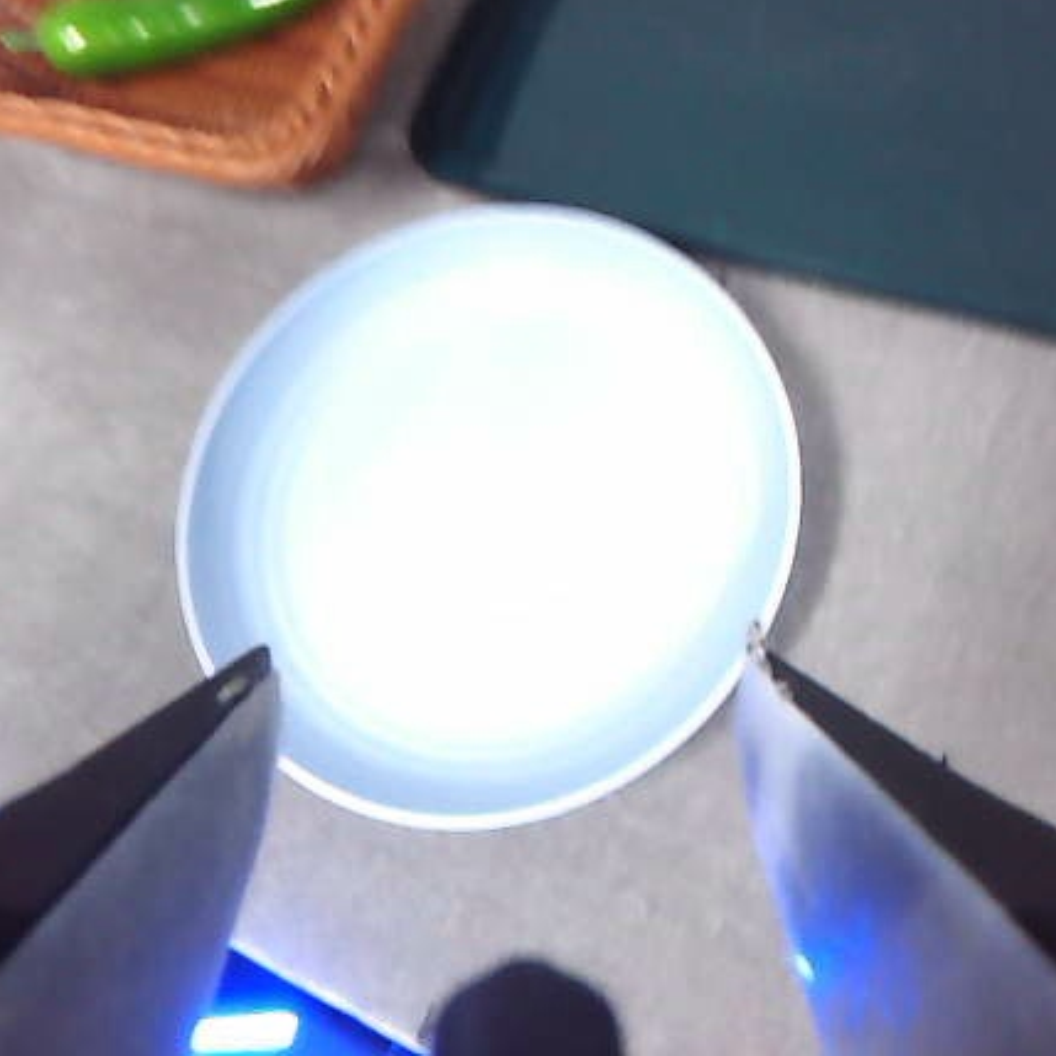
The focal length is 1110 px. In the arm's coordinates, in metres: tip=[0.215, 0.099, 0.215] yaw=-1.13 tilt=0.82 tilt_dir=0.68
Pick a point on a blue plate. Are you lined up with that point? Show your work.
Blue plate: pixel (491, 510)
Spot straight below the gripper: (675, 840)
Error right in the picture ≈ -0.054 m
Error up in the picture ≈ 0.103 m
Picture right, in the arm's axes = (cos(yaw), sin(yaw)) = (cos(-1.13), sin(-1.13)) = (0.427, -0.904)
Picture up, in the arm's axes = (-sin(yaw), cos(yaw)) = (0.904, 0.427)
Move = error right × picture right + error up × picture up = -0.054 × (0.427, -0.904) + 0.103 × (0.904, 0.427) = (0.070, 0.093) m
Goal = tip + move = (0.215, 0.099) + (0.070, 0.093) = (0.285, 0.192) m
Length of the move = √(0.070² + 0.093²) = 0.116 m
Lined up (within 0.02 m)? 0.116 ≥ 0.02, so no
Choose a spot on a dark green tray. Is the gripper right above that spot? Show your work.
Dark green tray: pixel (860, 94)
Spot straight below the gripper: (675, 840)
Error right in the picture ≈ 0.076 m
Error up in the picture ≈ 0.237 m
Picture right, in the arm's axes = (cos(yaw), sin(yaw)) = (cos(-1.13), sin(-1.13)) = (0.427, -0.904)
Picture up, in the arm's axes = (-sin(yaw), cos(yaw)) = (0.904, 0.427)
Move = error right × picture right + error up × picture up = 0.076 × (0.427, -0.904) + 0.237 × (0.904, 0.427) = (0.247, 0.032) m
Goal = tip + move = (0.215, 0.099) + (0.247, 0.032) = (0.462, 0.131) m
Length of the move = √(0.247² + 0.032²) = 0.249 m
Lined up (within 0.02 m)? 0.249 ≥ 0.02, so no
